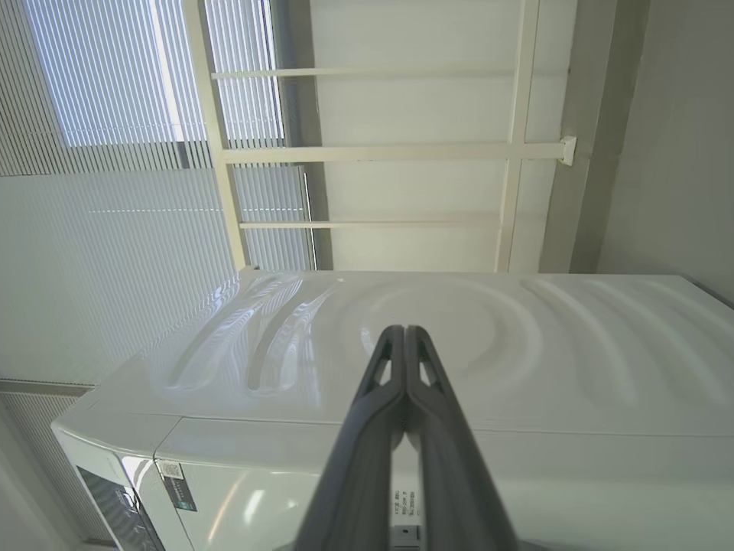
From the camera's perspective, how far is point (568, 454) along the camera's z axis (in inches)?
11.20

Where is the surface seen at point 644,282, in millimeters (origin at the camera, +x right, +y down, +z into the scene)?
(404, 11, 524)

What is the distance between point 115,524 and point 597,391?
501 millimetres

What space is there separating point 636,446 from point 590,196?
2.511ft

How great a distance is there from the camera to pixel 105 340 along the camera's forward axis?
1539mm

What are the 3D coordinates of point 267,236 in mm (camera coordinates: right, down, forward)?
(-297, -116, 1158)

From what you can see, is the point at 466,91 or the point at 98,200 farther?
the point at 98,200

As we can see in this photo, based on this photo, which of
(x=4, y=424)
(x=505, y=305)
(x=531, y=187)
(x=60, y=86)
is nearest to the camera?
(x=505, y=305)

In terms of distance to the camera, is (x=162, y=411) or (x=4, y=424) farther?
(x=4, y=424)

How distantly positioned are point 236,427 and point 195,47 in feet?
3.159

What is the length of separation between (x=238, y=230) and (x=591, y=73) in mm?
981

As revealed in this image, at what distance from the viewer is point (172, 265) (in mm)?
1372

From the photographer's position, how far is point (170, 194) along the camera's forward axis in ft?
4.194

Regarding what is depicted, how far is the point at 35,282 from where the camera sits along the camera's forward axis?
1479mm

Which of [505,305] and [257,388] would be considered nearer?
[257,388]

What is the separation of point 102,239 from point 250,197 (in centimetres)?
64.6

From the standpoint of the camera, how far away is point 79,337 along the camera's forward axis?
60.97 inches

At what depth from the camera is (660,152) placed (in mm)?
716

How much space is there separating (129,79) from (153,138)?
176 mm

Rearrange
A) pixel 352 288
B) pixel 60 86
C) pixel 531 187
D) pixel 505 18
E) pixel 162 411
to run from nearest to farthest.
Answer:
1. pixel 162 411
2. pixel 352 288
3. pixel 505 18
4. pixel 531 187
5. pixel 60 86

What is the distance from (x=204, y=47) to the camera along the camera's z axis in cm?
94.3

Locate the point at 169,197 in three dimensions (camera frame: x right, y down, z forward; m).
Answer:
(-0.646, -0.257, 1.283)

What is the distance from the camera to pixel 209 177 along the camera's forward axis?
48.58 inches
